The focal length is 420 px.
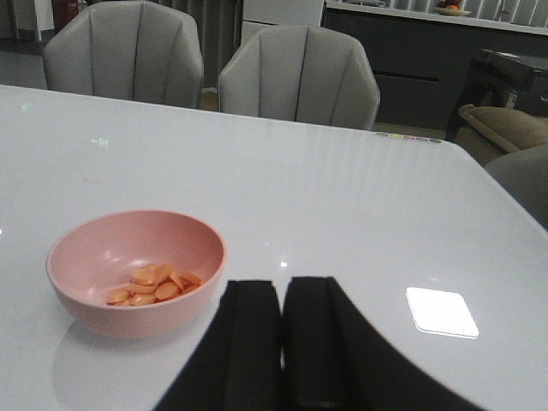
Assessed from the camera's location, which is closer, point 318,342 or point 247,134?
point 318,342

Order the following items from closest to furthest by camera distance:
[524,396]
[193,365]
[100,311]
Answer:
[193,365] < [100,311] < [524,396]

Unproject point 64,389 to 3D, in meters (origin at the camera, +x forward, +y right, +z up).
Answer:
(0.287, -0.140, -0.131)

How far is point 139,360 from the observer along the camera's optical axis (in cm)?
31.4

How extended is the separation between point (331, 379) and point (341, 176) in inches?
23.61

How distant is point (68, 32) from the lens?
126.5 centimetres

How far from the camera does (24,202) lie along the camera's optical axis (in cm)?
49.6

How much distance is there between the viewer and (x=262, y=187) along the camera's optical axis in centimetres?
59.9

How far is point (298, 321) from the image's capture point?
0.10 m

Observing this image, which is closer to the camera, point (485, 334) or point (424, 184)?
point (485, 334)

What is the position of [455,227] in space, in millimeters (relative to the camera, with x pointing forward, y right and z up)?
(563, 244, -42)

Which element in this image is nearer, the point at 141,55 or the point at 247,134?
the point at 247,134

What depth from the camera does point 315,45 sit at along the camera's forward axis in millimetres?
1300

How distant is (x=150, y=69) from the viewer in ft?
4.41

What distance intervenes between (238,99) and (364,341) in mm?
1221

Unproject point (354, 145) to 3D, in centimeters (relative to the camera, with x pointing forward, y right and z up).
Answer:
(80.5, 15.8, 9.5)

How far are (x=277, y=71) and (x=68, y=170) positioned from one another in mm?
851

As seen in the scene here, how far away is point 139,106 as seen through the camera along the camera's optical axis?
0.88 metres

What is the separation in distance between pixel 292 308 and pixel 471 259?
0.46m

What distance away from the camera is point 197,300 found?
320 millimetres

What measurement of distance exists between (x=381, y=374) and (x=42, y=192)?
539 mm

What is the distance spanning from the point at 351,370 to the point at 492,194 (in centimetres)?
68.4

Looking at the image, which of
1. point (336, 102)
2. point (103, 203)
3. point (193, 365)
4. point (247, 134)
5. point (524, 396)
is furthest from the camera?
point (336, 102)
